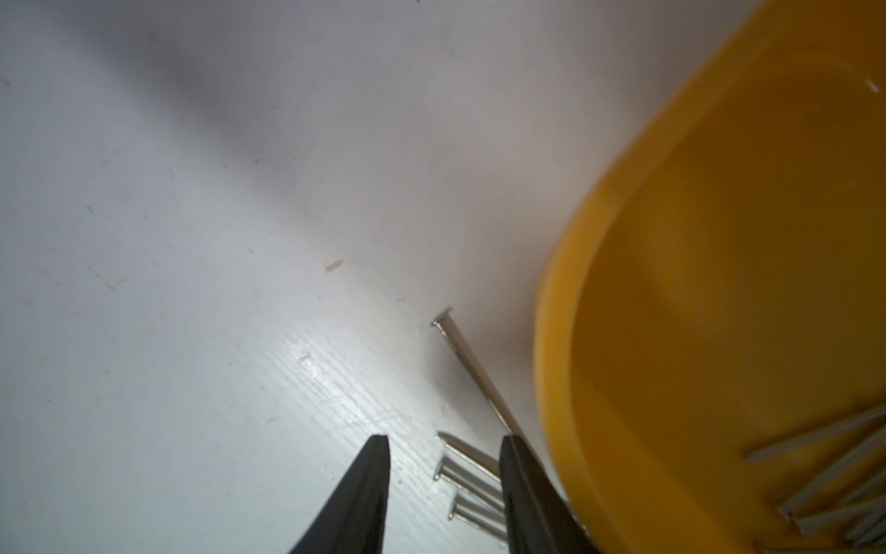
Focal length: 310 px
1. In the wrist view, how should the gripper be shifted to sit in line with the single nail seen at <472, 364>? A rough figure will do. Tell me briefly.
Go 1 centimeter right and 0 centimeters up.
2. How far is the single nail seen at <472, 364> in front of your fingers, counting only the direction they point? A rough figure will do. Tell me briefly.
Still 3 centimeters.
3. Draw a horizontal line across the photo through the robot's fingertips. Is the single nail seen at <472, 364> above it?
Yes.
